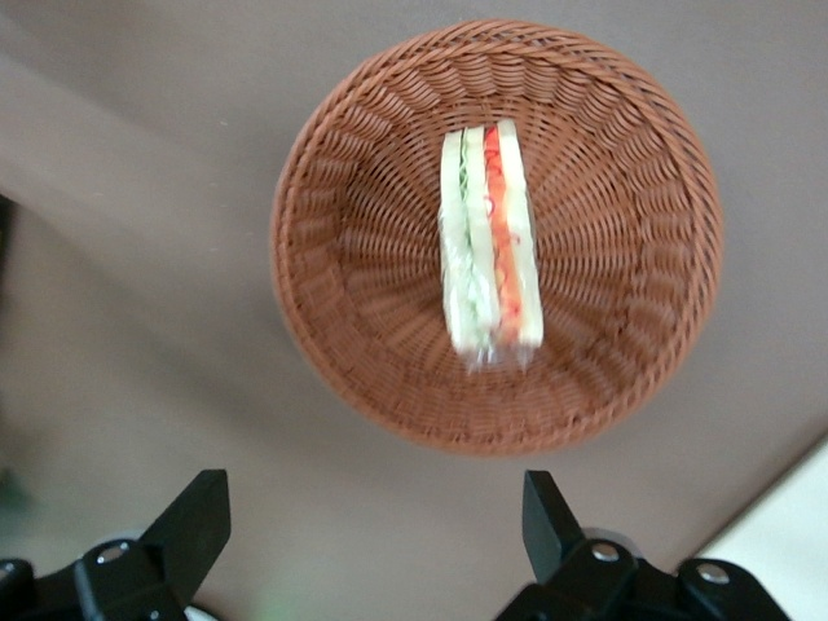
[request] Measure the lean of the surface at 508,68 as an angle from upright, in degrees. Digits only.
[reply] 29
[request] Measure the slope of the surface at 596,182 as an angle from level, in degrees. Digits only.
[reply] 7
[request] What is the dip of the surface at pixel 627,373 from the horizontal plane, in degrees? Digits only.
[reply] 62
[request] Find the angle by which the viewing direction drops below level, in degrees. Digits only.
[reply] 68
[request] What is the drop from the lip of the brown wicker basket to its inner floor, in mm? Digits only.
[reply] 43
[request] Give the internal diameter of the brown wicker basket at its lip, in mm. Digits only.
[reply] 275
